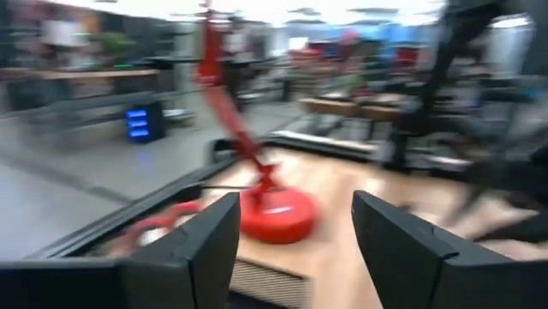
the spot at pixel (184,172) further from lens than the spot at pixel (433,229)
Write 1 for yes and 0 for no.
Answer: 1
the spot at pixel (79,251) further from lens than the spot at pixel (530,30)
Write 1 for yes and 0 for no.
Answer: 0
the spot at pixel (330,248) further from lens than the spot at pixel (380,152)
Write 1 for yes and 0 for no.
Answer: 0
what is distance of the spot at pixel (304,90) to the camera
Tell me briefly.
Answer: Looks like 4738 mm.
Measure the straight-line distance from the spot at pixel (304,90) to the spot at pixel (530,30). Tell me briefly.
Answer: About 4401 mm apart.
What's the distance between the spot at pixel (79,251) and the spot at pixel (433,229)? Answer in a sentence.
Answer: That's roughly 417 mm.
